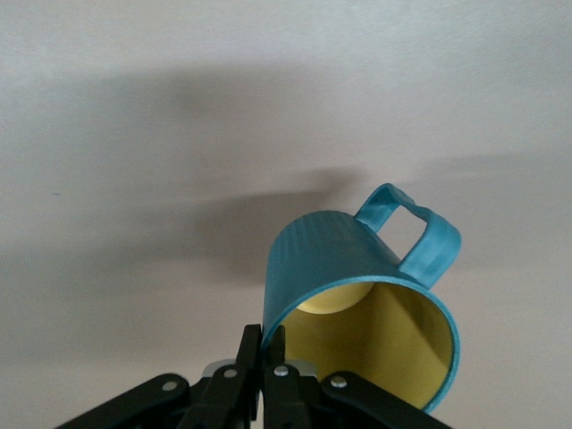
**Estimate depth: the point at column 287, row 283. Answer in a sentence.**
The camera sees the point at column 287, row 283 at a depth of 135 millimetres.

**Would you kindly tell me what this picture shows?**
The picture shows black gripper fingers at the rim of a blue cup with a yellow interior against a plain, pale surface.

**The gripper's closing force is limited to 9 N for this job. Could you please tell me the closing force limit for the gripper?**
9 N

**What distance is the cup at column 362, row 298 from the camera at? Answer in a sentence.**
Relative to the camera, the cup at column 362, row 298 sits at a depth of 206 millimetres.

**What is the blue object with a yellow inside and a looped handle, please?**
It is a cup.

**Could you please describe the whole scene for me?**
A blue cup with a yellow inside lies tipped on a plain, pale surface, with its open end facing the camera. Black gripper fingers reach in from the bottom edge and meet the cup near its rim. Soft shadows fall across the surface.

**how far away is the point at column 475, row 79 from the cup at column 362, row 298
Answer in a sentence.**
In the real scene, the cup at column 362, row 298 and the point at column 475, row 79 are separated by 164 millimetres, point to point.

